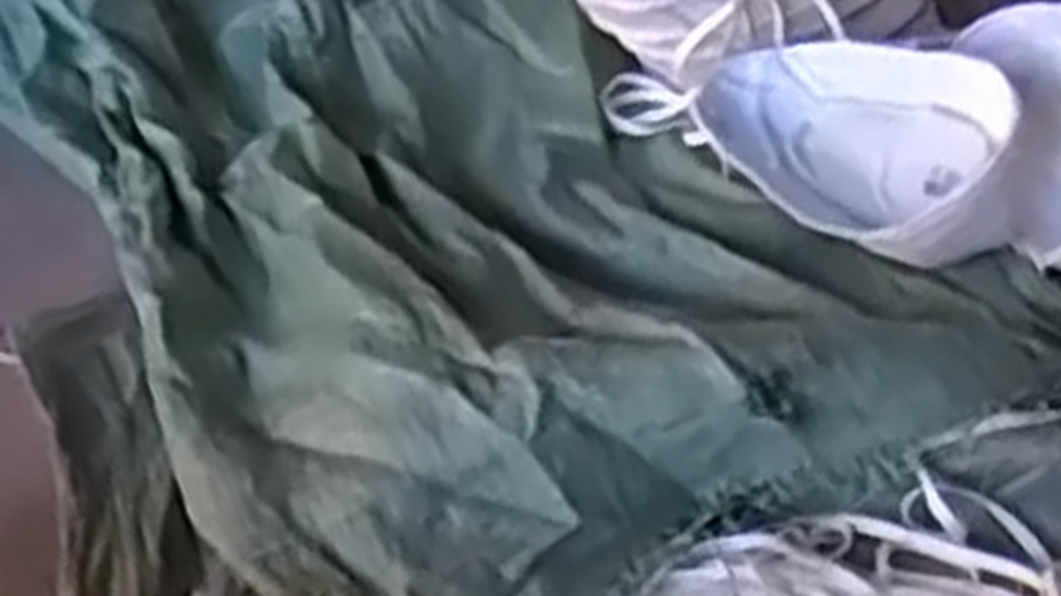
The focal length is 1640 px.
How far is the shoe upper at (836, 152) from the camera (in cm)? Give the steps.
Edges: (692, 111), (1013, 146)
Real size ≈ 21.7 cm
Size in pixels = sqrt((1013 - 692)^2 + (146 - 111)^2) = 323 px
Distance from the camera = focal length * real size / size in pixels = 1640 * 21.7 / 323 = 110.2 cm
